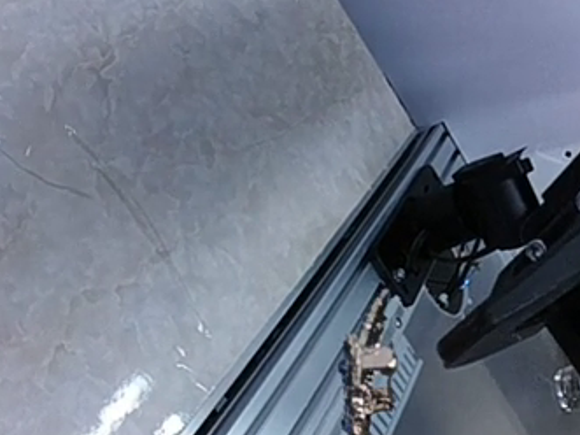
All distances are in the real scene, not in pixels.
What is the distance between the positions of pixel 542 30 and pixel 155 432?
0.599 metres

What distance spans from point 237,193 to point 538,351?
1.750 ft

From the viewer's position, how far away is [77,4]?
1.300 ft

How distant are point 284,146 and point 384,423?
24.7cm

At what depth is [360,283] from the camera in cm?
53.3

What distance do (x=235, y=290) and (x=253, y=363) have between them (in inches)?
2.05

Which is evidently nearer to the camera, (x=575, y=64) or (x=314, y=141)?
(x=314, y=141)

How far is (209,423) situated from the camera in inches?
14.53

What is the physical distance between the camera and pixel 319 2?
0.653 m

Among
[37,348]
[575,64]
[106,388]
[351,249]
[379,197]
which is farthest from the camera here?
[575,64]

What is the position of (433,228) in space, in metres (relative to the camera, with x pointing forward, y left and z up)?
(0.583, -0.138, -0.012)

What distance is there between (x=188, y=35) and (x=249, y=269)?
0.630 ft

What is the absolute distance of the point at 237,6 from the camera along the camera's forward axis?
53.6 centimetres

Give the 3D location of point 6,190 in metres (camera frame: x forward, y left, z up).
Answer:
(0.318, 0.158, 0.012)

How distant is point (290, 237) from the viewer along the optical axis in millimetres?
487

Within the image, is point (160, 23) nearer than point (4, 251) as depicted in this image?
No

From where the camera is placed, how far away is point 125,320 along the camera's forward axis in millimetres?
351

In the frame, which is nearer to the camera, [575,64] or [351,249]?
[351,249]

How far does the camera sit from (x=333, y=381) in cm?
46.4

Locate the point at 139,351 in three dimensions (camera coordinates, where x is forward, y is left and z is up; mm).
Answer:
(351, 89, -80)

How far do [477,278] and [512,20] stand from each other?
307 mm

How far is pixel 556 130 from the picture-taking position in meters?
0.707

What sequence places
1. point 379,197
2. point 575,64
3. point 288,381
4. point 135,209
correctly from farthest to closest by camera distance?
point 575,64 > point 379,197 > point 288,381 > point 135,209
